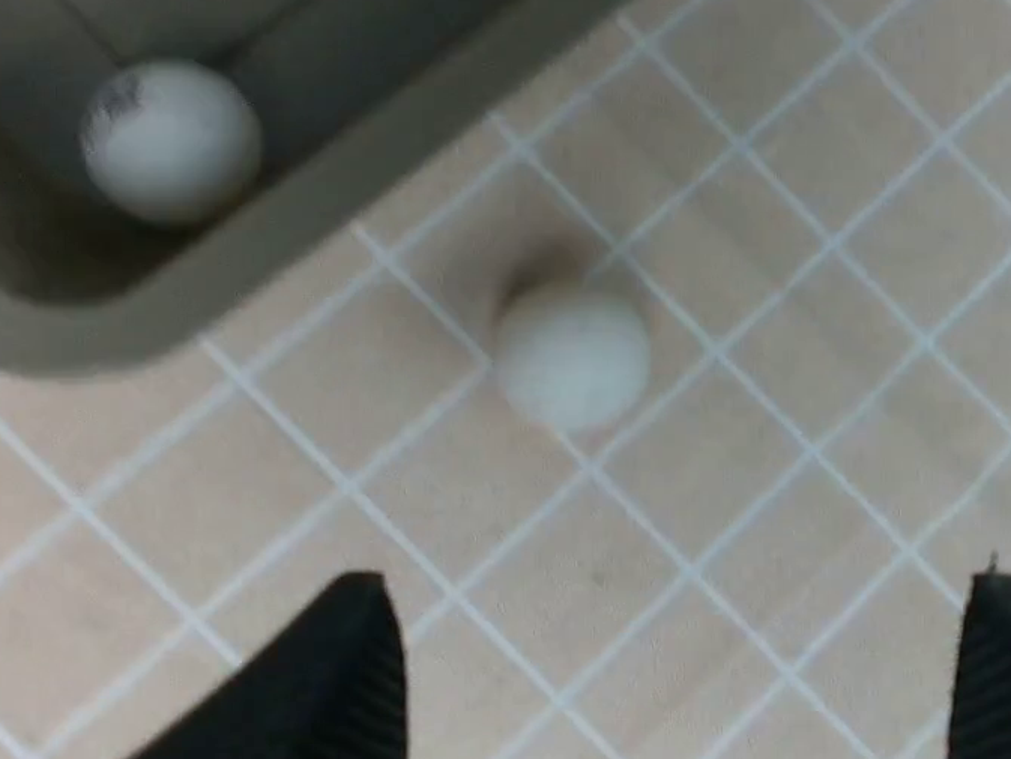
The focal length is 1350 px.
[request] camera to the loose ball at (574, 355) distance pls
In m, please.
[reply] 0.323 metres
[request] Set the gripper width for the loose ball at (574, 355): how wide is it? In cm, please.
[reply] 3.8 centimetres
